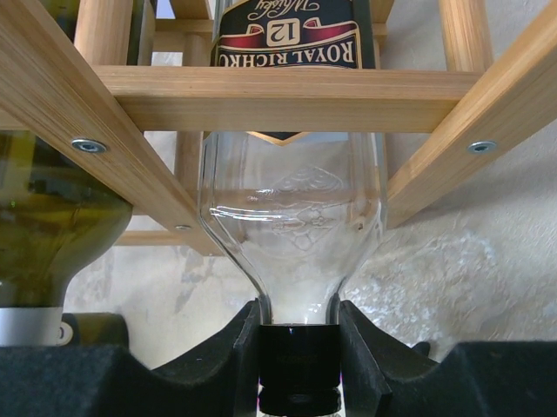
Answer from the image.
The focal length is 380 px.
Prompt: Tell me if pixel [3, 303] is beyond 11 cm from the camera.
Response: yep

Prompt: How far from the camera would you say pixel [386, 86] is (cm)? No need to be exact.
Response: 10 cm

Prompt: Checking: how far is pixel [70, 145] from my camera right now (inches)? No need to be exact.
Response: 4 in

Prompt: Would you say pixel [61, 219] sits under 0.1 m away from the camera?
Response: nope

